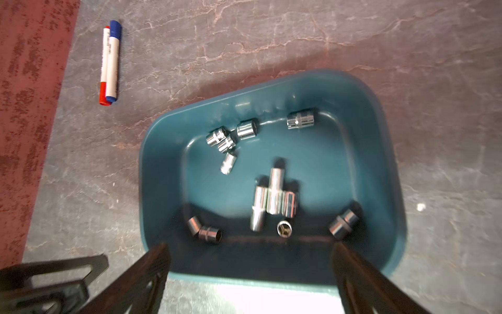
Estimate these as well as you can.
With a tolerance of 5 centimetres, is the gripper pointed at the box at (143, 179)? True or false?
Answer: false
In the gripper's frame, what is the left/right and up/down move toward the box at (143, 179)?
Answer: 122 millimetres left and 28 millimetres down.
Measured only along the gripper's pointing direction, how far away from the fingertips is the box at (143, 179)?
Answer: About 107 millimetres.
